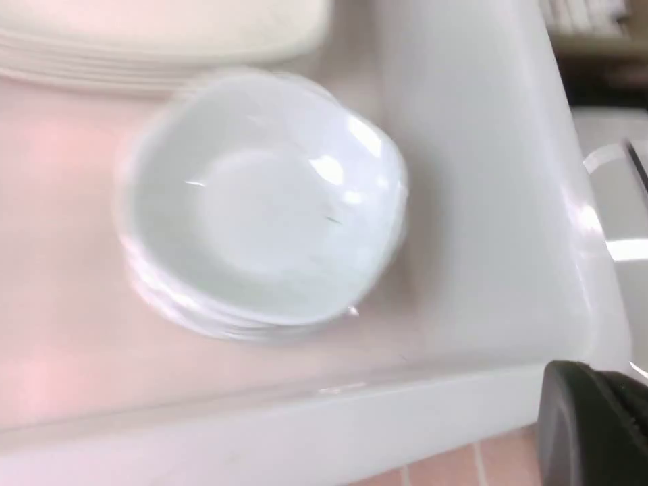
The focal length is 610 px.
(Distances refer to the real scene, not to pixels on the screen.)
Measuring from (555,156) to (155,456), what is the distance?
217 millimetres

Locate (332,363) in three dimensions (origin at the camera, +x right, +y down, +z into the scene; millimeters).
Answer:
(5, 73, 368)

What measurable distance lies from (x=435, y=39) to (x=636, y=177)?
21.5cm

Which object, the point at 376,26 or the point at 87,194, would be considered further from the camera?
the point at 376,26

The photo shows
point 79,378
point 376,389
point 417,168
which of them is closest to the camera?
point 376,389

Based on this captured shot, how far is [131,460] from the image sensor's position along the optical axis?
19.9 centimetres

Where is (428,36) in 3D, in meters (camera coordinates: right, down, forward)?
(0.069, -0.136, 0.402)

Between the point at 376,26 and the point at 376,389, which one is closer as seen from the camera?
the point at 376,389

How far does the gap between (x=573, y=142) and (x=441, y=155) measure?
103 millimetres

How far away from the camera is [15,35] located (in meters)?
0.333

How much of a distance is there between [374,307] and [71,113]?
0.740ft

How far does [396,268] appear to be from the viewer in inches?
15.73

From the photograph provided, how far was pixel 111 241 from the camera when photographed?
368mm

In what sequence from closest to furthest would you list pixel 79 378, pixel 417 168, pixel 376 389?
pixel 376 389 < pixel 79 378 < pixel 417 168

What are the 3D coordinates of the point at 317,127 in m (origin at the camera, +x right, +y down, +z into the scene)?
(-0.003, -0.061, 0.326)

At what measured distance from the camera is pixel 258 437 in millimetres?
211

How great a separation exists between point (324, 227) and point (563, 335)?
12.9cm

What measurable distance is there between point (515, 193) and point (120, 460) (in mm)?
220

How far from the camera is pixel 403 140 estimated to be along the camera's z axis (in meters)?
0.435

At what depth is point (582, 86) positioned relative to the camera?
454 mm

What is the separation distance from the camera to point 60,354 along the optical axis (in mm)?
339

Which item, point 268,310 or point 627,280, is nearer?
point 268,310

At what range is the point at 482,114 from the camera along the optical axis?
34.2 cm
